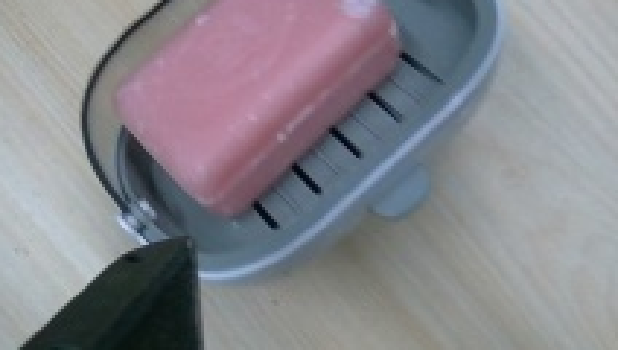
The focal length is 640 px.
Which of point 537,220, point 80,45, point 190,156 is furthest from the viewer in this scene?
point 80,45

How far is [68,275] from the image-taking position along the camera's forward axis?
23.6 centimetres

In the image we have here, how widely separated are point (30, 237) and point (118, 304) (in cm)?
18.1

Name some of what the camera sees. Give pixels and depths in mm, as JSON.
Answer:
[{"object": "grey soap dish", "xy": [418, 118], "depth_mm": 183}, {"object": "pink soap", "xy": [257, 74], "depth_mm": 182}]

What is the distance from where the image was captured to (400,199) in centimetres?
17.7

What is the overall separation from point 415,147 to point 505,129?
7.2cm

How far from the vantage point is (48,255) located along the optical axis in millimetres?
238

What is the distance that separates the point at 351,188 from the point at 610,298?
11.8 cm

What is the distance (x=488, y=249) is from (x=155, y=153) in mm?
122

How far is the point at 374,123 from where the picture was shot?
0.197 meters

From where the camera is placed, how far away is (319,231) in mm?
177

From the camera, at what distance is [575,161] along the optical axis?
234 mm

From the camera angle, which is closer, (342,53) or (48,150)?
(342,53)

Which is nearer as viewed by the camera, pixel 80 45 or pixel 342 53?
pixel 342 53

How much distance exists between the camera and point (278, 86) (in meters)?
0.180

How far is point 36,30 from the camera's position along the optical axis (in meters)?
0.254

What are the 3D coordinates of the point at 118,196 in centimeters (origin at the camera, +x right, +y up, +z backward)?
(-5.6, -0.7, -19.4)

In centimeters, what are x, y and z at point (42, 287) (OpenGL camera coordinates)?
(-9.6, -4.1, -23.6)
